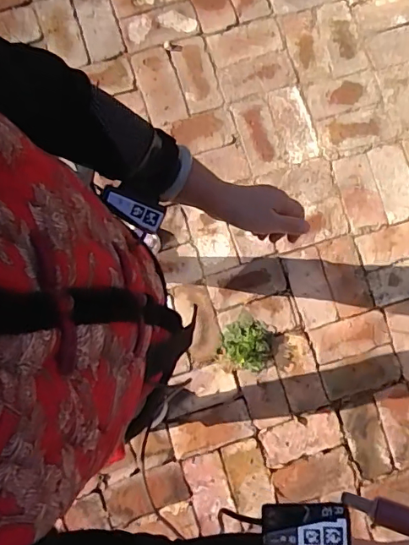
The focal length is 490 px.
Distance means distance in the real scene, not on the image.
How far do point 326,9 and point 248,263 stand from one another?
2.932ft

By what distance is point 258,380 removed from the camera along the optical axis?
5.094 feet

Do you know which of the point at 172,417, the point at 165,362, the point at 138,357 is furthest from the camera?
the point at 172,417

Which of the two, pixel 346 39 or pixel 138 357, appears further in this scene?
pixel 346 39

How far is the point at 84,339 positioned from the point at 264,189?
0.352m

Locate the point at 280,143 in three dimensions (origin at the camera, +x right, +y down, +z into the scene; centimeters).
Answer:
(24.7, -42.1, 159.5)

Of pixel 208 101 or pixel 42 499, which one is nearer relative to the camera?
pixel 42 499

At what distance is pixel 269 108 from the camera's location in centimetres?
159.2

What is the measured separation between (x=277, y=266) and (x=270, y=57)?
0.686 m

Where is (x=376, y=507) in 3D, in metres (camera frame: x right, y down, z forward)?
(0.169, 0.230, 0.488)

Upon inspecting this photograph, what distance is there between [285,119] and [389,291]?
0.652m

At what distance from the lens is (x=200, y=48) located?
1597 millimetres

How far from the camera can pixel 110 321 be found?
1.101 feet

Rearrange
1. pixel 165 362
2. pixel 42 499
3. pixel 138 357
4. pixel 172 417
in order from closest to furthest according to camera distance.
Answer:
1. pixel 42 499
2. pixel 138 357
3. pixel 165 362
4. pixel 172 417

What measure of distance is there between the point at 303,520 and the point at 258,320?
1166 millimetres

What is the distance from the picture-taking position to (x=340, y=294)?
1.581 metres

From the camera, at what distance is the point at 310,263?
1.583 metres

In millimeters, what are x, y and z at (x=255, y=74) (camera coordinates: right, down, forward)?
(167, -643, 1589)

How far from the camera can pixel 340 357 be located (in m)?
1.560

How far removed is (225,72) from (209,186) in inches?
45.93

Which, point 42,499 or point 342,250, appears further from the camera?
point 342,250

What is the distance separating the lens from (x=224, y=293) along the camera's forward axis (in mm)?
1564

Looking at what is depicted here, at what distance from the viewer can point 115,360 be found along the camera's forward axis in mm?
340
